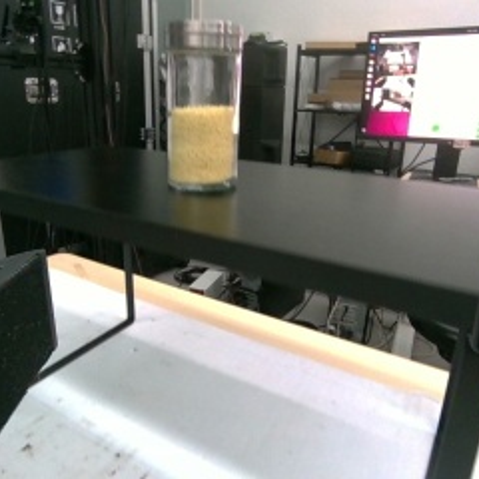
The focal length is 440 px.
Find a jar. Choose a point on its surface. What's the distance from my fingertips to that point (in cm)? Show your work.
Where the fingertips would meet: at (257, 263), depth ~ 11.2 cm
Jar: at (204, 40), depth ~ 24.8 cm
Ahead = object depth - fingertip depth = 24.8 - 11.2 = 13.6 cm
Right of the fingertips ~ -1.9 cm
Down from the fingertips ~ -12.0 cm
Straight-line distance = sqrt(ahead**2 + right**2 + down**2) = sqrt(13.6**2 + (-1.9)**2 + (-12.0)**2) = 18.2 cm
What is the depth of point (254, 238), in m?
0.194
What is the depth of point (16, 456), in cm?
34.5
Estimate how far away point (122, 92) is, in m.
2.363
